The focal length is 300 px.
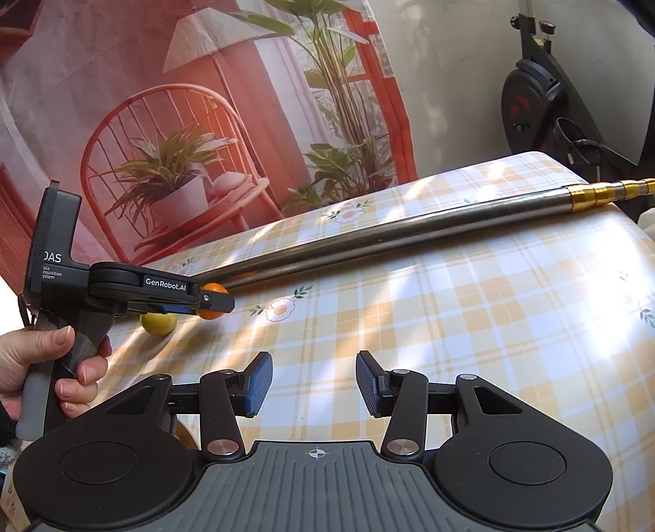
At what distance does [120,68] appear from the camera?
1.400 feet

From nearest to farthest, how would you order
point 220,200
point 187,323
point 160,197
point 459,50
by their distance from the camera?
point 187,323, point 160,197, point 220,200, point 459,50

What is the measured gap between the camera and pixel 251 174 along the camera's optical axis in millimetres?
712

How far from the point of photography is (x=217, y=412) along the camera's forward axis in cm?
7.1

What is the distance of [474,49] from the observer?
84.3 cm

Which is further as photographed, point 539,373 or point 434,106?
point 434,106

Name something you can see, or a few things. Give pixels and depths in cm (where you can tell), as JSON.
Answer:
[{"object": "chair", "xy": [171, 154], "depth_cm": 58.7}, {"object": "yellow fruit", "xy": [159, 324], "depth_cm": 31.8}, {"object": "orange", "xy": [214, 288]}, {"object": "steel pole", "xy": [389, 241], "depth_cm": 28.7}]

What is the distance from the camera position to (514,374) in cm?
16.5

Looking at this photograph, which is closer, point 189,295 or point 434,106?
point 189,295

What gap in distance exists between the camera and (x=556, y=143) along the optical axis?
0.649m

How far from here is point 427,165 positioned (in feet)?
4.109

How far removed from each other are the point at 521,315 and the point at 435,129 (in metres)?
1.236

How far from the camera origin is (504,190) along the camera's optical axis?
305 mm

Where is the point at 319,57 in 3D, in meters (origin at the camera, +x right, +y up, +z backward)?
(0.017, 0.585, -0.625)

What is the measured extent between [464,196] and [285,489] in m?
0.368

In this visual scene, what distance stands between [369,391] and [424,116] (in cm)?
133.5

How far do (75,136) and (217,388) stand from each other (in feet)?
2.293

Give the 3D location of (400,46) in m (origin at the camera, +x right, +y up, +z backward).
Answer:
(0.351, 0.961, -0.912)
